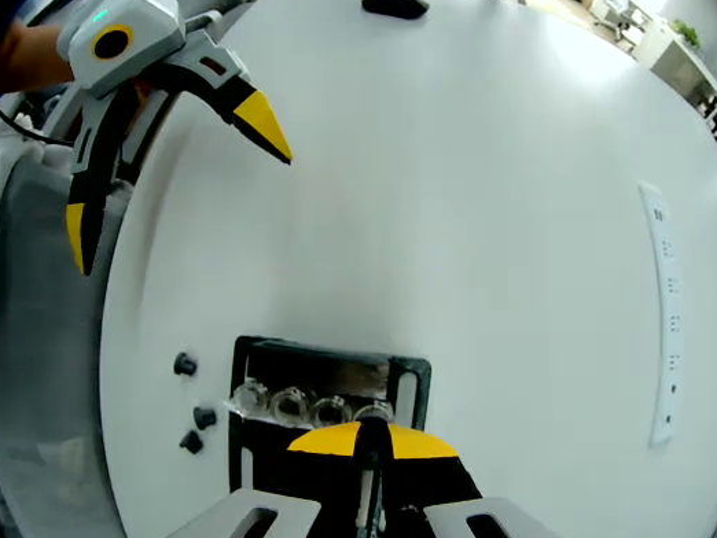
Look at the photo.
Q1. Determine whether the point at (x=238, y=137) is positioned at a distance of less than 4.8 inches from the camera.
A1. nope

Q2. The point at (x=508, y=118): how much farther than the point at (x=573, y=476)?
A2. By about 3.4 inches.

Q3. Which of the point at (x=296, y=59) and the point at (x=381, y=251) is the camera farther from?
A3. The point at (x=296, y=59) is further away.

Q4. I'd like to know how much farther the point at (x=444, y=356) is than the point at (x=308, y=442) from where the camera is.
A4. by 4.0 inches

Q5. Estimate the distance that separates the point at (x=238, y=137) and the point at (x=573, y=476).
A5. ~17.1 inches

